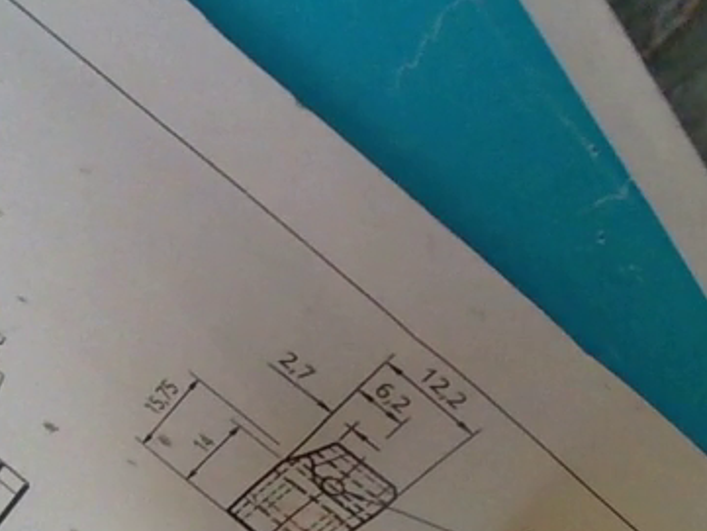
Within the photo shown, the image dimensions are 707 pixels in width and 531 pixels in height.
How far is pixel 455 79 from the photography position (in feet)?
0.23

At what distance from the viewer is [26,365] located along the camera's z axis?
9.5 cm

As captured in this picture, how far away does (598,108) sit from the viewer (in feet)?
0.22

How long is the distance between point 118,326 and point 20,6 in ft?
0.12

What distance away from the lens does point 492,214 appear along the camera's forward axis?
0.07 meters

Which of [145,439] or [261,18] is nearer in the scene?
[261,18]

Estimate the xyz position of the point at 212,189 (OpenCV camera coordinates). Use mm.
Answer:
(-15, -8, 79)

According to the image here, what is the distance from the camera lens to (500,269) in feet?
0.24

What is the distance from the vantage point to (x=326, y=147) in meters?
0.07

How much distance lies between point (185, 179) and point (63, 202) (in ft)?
0.05

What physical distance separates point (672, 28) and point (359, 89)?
27 mm

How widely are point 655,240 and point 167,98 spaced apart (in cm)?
4.9

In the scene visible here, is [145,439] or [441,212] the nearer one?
[441,212]

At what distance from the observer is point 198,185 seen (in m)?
0.08

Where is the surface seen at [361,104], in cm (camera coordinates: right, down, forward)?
(0.1, -1.5, 7.2)

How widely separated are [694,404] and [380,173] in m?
0.04

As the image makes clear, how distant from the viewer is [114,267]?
86 millimetres

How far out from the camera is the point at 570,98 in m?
0.07

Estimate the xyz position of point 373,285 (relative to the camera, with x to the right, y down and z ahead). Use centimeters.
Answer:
(0.2, 0.2, 7.8)
